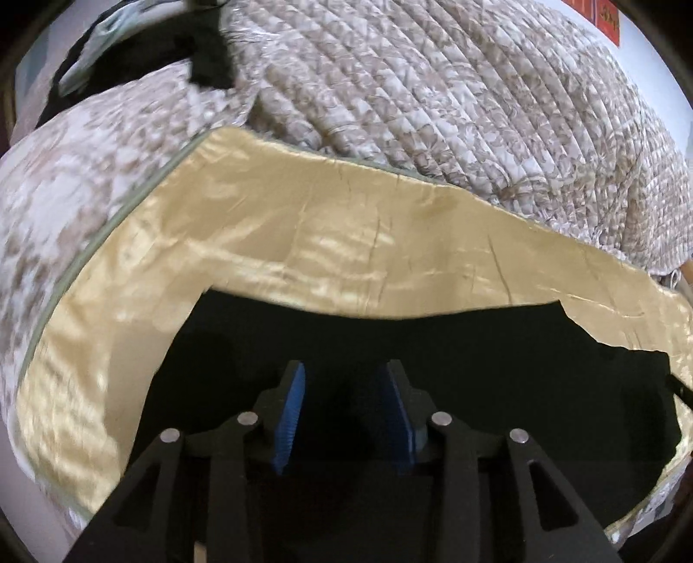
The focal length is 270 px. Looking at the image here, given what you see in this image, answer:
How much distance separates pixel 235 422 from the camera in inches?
2.89

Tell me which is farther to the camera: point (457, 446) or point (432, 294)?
point (432, 294)

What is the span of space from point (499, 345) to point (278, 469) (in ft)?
0.579

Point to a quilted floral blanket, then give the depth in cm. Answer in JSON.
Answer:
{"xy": [434, 109], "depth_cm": 31.8}

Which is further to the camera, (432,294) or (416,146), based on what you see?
(416,146)

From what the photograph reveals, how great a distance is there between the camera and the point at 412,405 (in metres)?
0.084

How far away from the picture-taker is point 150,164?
0.683ft

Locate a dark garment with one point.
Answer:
[142,56]

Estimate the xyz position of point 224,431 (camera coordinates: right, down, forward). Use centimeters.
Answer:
(-3.6, 4.2, 6.8)

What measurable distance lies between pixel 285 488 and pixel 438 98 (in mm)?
486

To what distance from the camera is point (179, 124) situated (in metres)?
0.233

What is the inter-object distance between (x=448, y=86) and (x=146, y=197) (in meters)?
0.443

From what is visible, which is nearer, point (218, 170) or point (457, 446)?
point (457, 446)

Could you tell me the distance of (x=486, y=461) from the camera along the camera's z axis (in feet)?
0.199

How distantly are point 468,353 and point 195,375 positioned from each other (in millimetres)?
181

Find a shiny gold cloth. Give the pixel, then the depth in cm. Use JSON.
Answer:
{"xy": [304, 243], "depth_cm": 23.3}

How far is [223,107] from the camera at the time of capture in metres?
0.312

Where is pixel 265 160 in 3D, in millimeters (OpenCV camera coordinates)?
(-102, -179, 309)

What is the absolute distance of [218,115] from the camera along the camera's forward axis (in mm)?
307

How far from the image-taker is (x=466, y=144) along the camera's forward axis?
341 millimetres
